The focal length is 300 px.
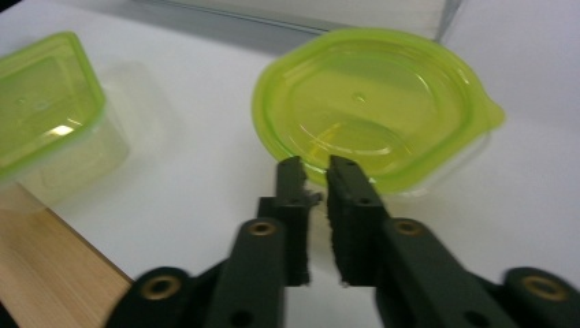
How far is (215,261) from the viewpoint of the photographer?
0.176 metres

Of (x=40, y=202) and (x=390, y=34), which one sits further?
(x=40, y=202)

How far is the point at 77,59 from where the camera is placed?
9.10 inches

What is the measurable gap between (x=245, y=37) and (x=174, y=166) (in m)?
0.155

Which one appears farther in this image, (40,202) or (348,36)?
(40,202)

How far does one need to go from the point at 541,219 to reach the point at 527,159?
0.128 ft

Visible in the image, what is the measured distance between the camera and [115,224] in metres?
0.203

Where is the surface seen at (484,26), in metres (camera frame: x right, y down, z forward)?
(0.163, -0.115, 0.246)

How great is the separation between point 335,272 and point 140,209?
0.139 metres

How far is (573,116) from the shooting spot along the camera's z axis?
18.8cm

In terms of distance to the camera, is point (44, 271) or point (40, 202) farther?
point (40, 202)

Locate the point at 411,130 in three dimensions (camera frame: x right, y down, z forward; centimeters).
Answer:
(7.2, -2.0, 17.6)

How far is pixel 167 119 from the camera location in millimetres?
251

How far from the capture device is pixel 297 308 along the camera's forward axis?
6.10 inches

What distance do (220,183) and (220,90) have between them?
95 millimetres

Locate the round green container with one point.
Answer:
(372,108)

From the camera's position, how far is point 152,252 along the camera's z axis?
0.186m

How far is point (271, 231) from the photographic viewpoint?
0.071 metres
